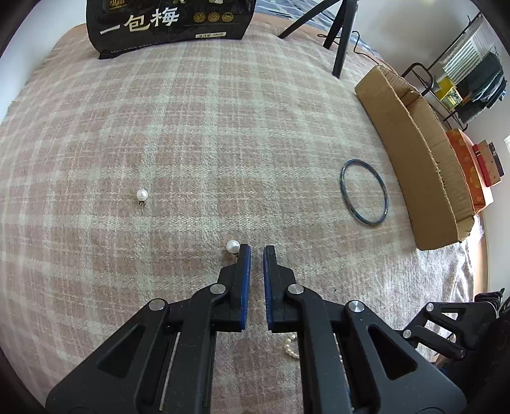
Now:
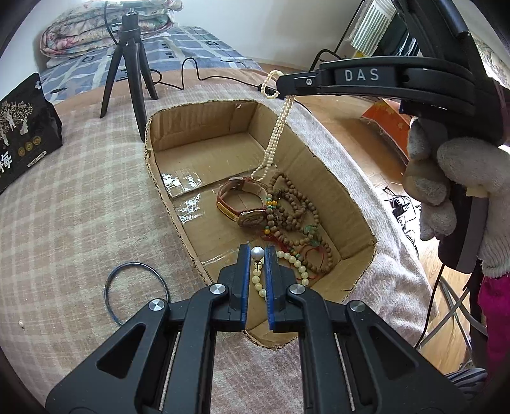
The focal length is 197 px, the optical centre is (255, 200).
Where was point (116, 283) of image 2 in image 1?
[350, 173]
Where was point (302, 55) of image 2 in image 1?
[398, 59]
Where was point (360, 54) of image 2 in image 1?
[448, 80]
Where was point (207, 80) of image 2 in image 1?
[359, 54]
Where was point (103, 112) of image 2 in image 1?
[283, 34]
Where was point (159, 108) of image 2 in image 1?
hidden
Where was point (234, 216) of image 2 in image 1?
hidden
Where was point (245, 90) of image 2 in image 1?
hidden
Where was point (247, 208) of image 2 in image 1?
hidden
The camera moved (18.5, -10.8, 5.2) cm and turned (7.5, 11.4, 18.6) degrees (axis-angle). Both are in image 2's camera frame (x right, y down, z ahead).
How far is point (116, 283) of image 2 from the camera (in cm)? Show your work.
In image 1: (350, 173)
Lens distortion: too large to triangulate
Depth by eye ≈ 14.6 cm
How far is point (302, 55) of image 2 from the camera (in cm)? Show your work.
In image 1: (398, 59)
Lens distortion: too large to triangulate
Depth by eye ≈ 161.4 cm
